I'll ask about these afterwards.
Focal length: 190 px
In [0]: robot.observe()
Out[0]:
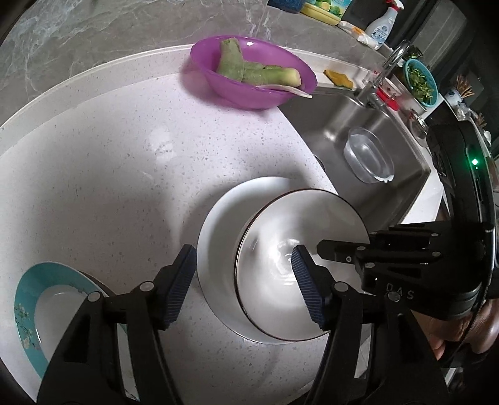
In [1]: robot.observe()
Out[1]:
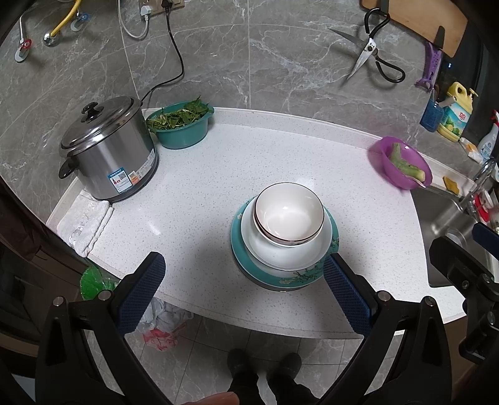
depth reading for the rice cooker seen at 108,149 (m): 0.330
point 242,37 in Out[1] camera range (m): 0.397
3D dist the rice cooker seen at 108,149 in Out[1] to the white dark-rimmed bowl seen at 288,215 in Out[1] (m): 0.401
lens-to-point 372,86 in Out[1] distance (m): 0.396
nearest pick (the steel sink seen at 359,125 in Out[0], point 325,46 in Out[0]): point 325,46 in Out[0]
